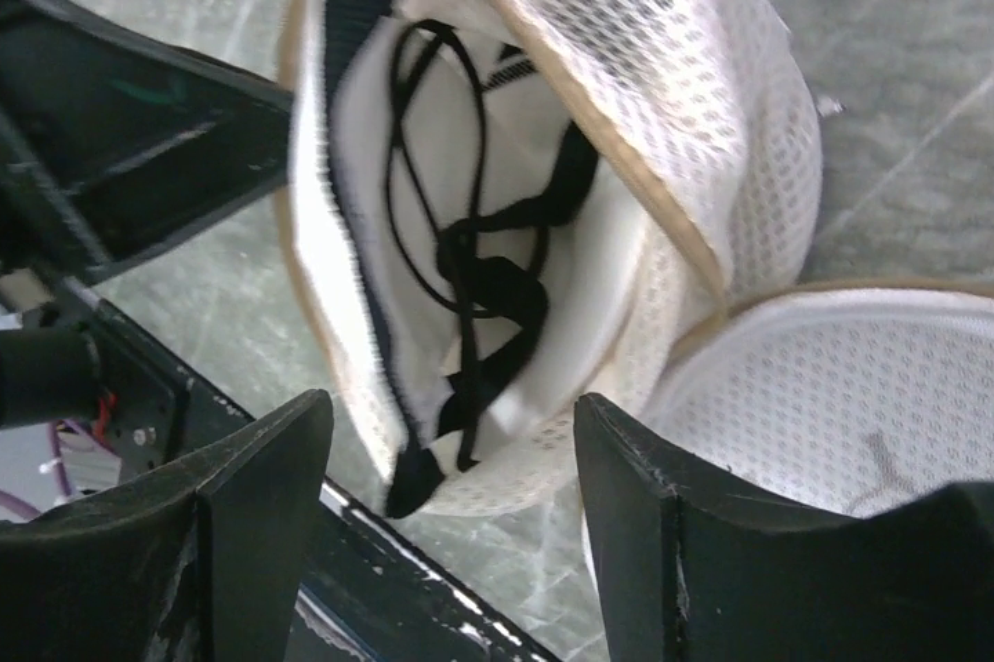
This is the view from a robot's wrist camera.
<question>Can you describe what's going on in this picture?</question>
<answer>A white mesh fabric item with black straps or cords inside sits on a greyish, scuffed surface, with another rounded mesh piece on the right. Two dark gripper fingers reach in from the bottom edge, and other dark equipment with some wires is visible on the left.</answer>
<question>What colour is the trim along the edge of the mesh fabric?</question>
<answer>The trim along the mesh edge is tan.</answer>
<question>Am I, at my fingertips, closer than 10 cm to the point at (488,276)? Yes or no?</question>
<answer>Yes</answer>
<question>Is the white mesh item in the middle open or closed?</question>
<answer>Open</answer>
